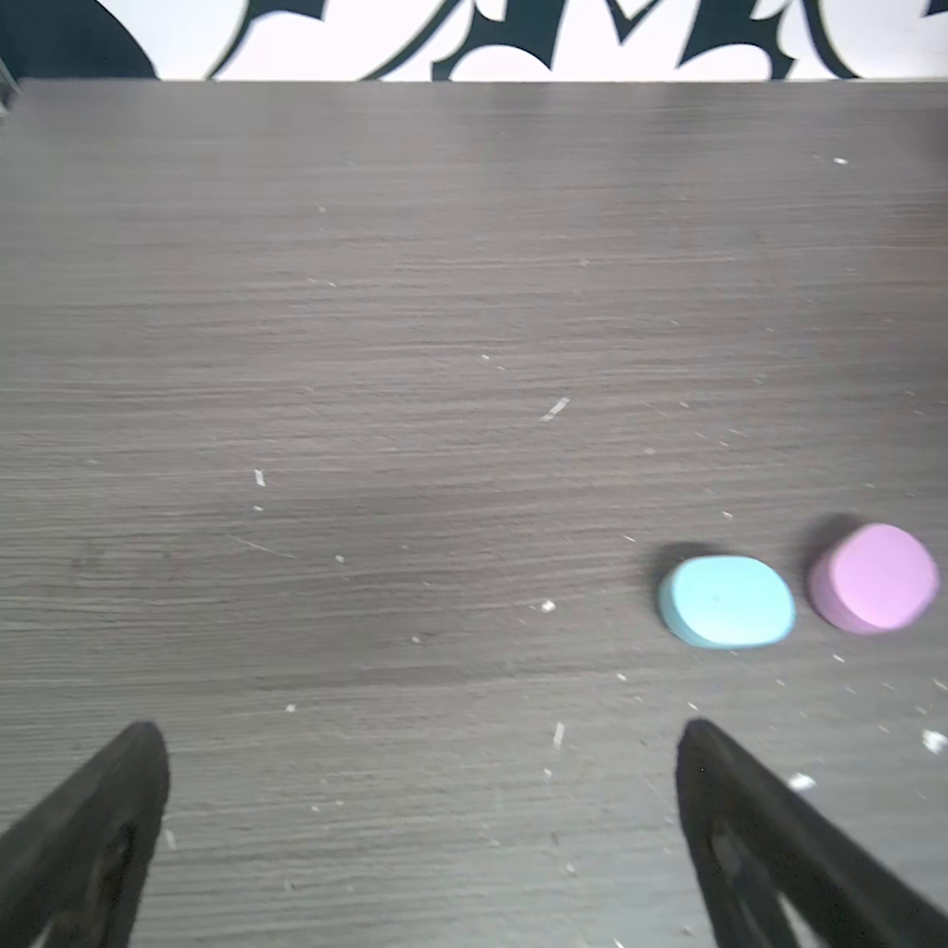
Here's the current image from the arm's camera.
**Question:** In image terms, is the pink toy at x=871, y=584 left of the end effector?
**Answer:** no

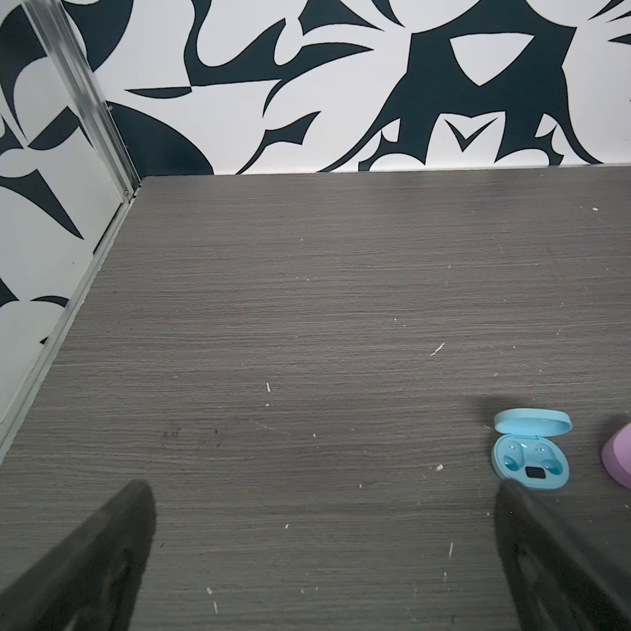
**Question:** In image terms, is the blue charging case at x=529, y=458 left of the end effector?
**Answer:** no

